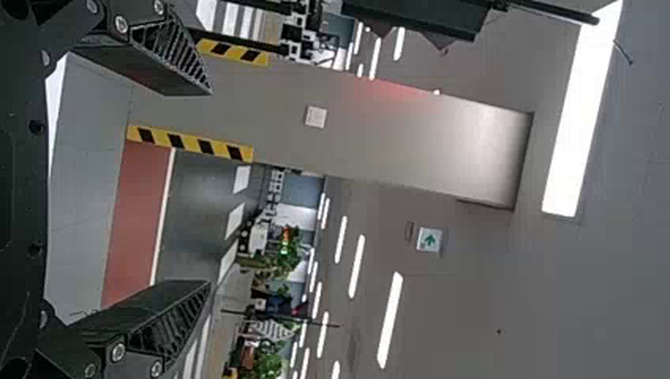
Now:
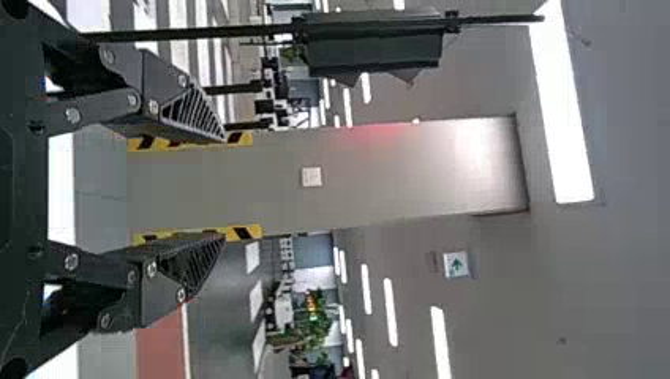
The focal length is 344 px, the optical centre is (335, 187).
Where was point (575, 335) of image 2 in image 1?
[512, 331]
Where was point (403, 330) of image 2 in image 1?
[362, 285]
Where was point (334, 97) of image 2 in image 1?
[364, 43]
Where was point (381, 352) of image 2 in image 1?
[337, 299]
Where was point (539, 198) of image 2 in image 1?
[526, 201]
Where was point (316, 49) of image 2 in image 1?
out of view
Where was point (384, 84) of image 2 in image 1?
[415, 44]
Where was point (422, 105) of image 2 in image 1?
[447, 78]
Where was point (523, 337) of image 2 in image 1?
[466, 320]
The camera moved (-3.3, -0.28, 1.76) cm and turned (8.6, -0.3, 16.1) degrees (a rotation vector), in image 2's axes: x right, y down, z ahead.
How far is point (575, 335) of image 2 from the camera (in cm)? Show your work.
Match in image 1: (512, 331)
Lens distortion: small
With the camera's turn undone = (512, 331) rotated by (-8.6, 0.3, -16.1) degrees = (569, 335)
Parallax in x = 569 - 575 = -6 px, too small to triangulate
Depth by eye ≈ 208.8 cm
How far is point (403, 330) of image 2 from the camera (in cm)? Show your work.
Match in image 1: (362, 285)
Lens distortion: small
With the camera's turn undone = (362, 285) rotated by (-8.6, 0.3, -16.1) degrees = (400, 331)
Parallax in x = 400 - 403 = -3 px, too small to triangulate
Depth by eye ≈ 548.8 cm
